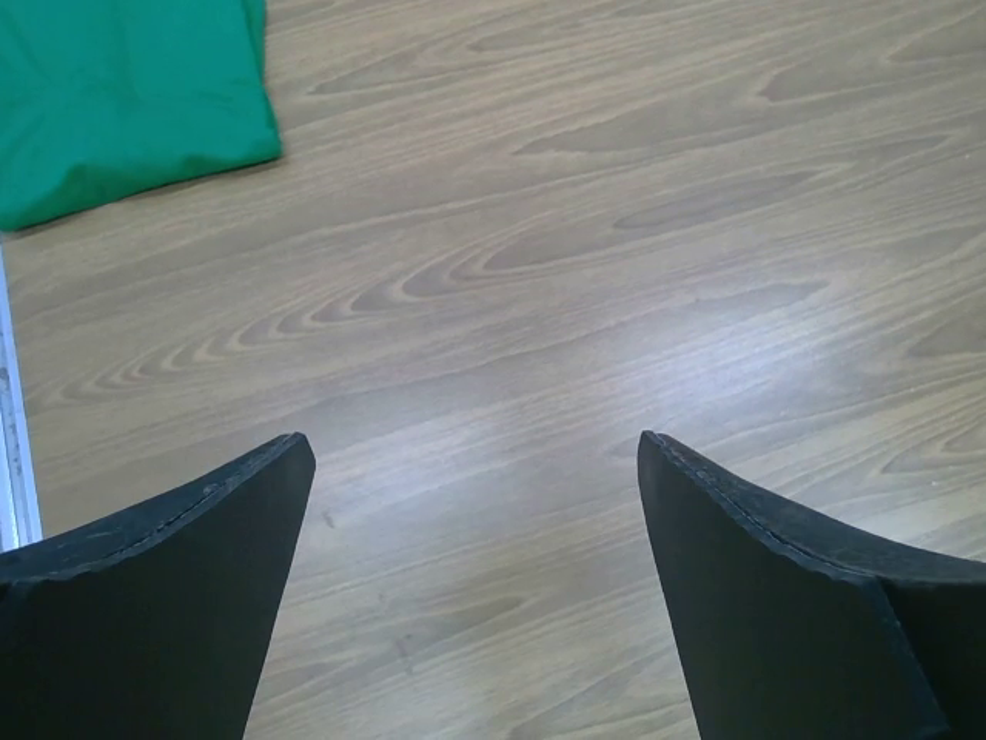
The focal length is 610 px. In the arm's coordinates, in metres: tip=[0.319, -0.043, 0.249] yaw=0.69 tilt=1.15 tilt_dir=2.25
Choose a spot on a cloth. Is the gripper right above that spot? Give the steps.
Cloth: at (131, 96)
Where the gripper would land: (487, 503)
Gap right in the picture ≈ -0.239 m
Gap up in the picture ≈ 0.268 m
Picture right, in the arm's axes = (cos(yaw), sin(yaw)) = (cos(0.69), sin(0.69)) = (0.771, 0.637)
Picture up, in the arm's axes = (-sin(yaw), cos(yaw)) = (-0.637, 0.771)
Move = gap right × picture right + gap up × picture up = -0.239 × (0.771, 0.637) + 0.268 × (-0.637, 0.771) = (-0.355, 0.054) m
Target = tip + move = (0.319, -0.043) + (-0.355, 0.054) = (-0.036, 0.011) m
Length of the move = √((-0.355)² + 0.054²) = 0.359 m
Lined up (within 0.02 m)? 0.359 ≥ 0.02, so no
